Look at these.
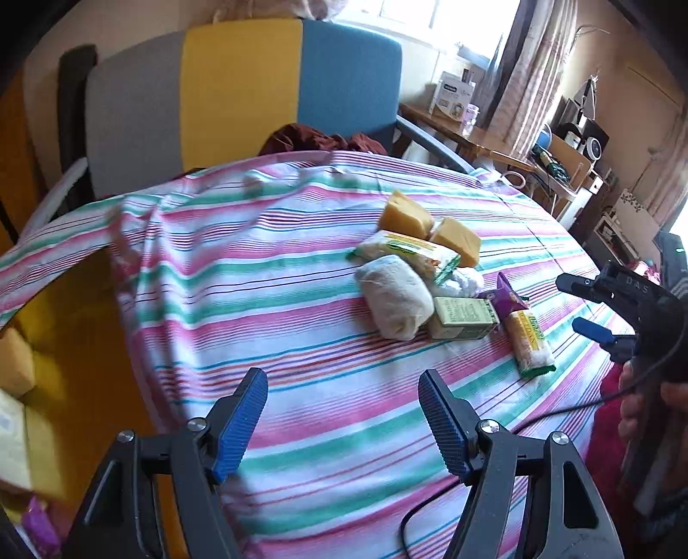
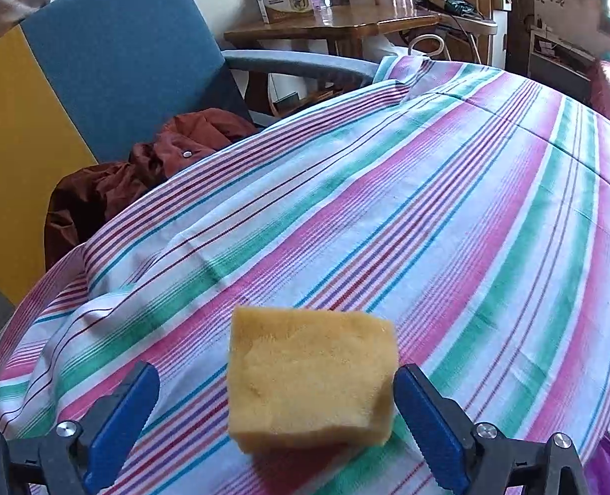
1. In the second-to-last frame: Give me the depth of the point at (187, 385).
0.163 meters.
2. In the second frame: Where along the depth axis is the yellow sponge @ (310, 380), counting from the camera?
0.106 meters.
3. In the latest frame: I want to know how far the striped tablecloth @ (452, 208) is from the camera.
0.193 meters.
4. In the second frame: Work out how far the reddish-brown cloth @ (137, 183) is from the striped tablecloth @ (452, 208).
0.325 meters.
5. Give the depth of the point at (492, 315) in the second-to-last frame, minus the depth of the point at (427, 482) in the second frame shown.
0.137 meters.
